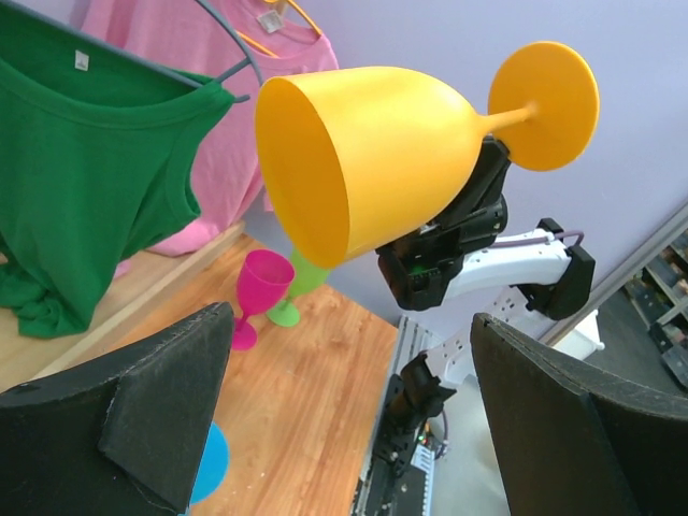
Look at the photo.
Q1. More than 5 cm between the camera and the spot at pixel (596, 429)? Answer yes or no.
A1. Yes.

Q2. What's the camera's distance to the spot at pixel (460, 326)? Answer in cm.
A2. 103.3 cm.

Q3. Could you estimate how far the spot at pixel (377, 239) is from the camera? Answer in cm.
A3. 17.2 cm.

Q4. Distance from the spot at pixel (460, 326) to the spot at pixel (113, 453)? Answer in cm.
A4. 101.4 cm.

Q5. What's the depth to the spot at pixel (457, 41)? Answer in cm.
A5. 74.2 cm.

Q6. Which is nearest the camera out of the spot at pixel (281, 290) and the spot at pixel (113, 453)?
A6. The spot at pixel (113, 453).

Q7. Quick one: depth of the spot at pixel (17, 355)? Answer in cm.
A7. 53.2 cm.

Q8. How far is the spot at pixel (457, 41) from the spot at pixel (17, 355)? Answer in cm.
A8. 82.9 cm.

